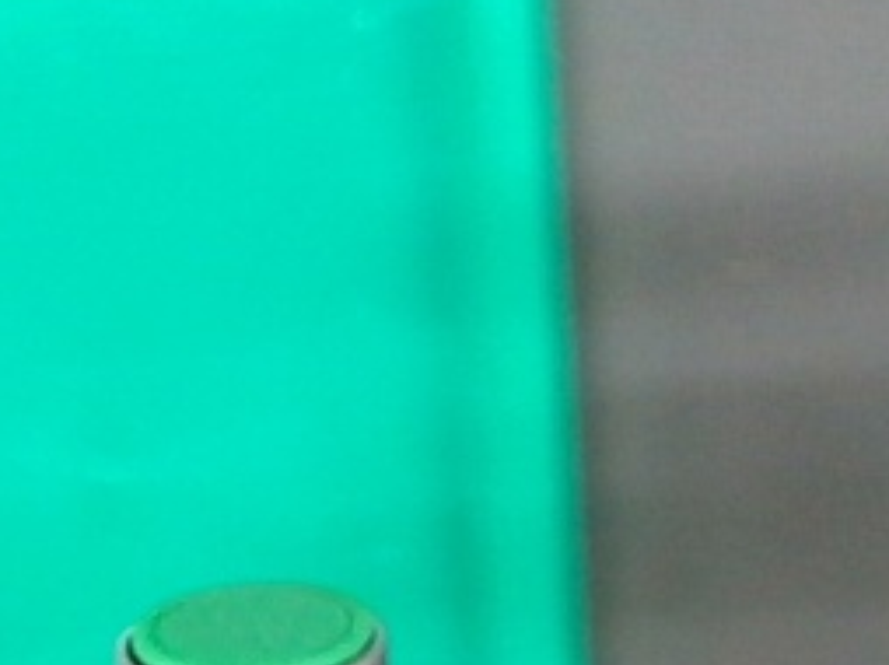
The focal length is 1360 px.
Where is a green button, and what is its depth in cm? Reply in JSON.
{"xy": [229, 635], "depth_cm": 13.9}
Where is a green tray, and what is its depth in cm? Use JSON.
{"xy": [50, 232], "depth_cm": 37.4}
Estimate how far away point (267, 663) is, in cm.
13.1
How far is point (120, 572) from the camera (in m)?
0.41
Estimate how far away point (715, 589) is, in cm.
40.5
